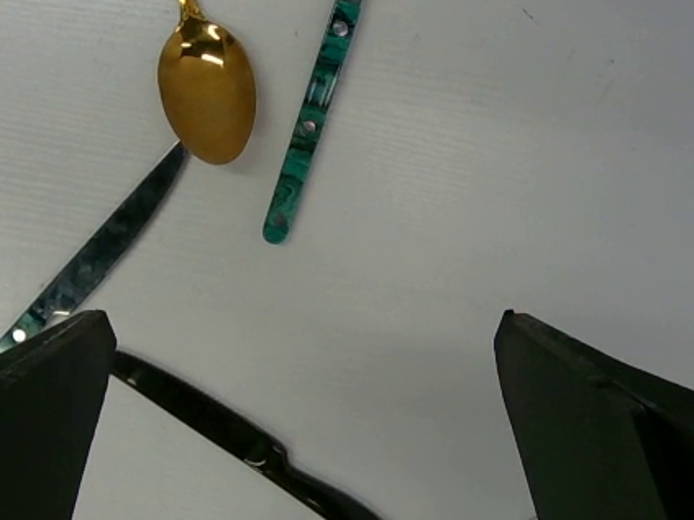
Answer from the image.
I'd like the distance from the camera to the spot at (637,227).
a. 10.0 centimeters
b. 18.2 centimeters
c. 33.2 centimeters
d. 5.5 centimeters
c

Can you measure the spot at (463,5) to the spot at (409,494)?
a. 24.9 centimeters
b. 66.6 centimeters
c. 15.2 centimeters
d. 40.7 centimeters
a

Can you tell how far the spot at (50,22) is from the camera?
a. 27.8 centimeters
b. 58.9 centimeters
a

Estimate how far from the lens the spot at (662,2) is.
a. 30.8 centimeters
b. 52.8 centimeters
a

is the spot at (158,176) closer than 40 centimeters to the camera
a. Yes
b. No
a

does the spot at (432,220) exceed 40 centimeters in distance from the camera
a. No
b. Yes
a

